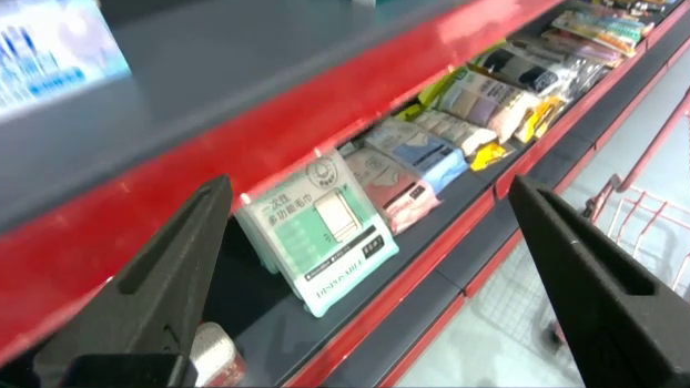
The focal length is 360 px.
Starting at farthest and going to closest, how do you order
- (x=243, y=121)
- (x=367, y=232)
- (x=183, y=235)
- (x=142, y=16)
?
1. (x=367, y=232)
2. (x=142, y=16)
3. (x=243, y=121)
4. (x=183, y=235)

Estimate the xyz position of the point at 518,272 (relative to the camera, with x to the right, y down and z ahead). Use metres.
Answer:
(0.541, 0.245, 1.129)

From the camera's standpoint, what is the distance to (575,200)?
130.5 centimetres

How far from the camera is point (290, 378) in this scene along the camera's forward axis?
499mm

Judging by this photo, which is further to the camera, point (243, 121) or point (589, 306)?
point (243, 121)

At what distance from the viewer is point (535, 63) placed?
2.665ft

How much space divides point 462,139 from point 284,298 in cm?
46.9

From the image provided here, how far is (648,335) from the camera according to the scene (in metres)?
0.068

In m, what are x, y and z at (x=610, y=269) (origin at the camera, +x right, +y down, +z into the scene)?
(0.064, 0.018, 0.087)

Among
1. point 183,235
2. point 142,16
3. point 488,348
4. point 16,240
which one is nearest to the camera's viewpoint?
point 183,235

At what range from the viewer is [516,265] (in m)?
1.141

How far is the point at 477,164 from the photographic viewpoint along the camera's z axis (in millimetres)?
747

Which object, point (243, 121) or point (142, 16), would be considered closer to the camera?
point (243, 121)

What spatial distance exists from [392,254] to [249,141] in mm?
449

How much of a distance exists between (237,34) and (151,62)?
0.055 metres

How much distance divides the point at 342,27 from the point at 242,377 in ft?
1.505

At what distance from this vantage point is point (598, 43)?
3.433 feet

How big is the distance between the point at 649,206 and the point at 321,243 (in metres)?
1.391

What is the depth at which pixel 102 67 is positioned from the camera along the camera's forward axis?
20.2cm

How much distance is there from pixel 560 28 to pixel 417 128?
704mm

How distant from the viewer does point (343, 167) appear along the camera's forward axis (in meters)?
0.600

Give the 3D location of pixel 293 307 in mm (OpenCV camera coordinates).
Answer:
(-79, 175, 554)
